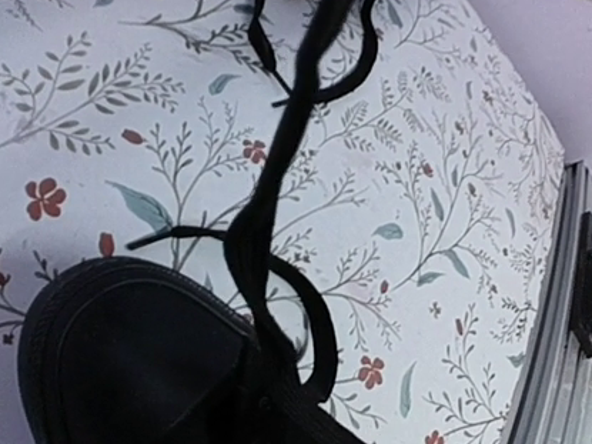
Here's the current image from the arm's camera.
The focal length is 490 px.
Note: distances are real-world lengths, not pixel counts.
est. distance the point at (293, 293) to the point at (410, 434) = 10 cm
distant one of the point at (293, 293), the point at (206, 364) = the point at (293, 293)
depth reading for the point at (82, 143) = 18 cm
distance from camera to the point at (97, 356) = 12 cm
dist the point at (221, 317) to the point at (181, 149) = 9 cm
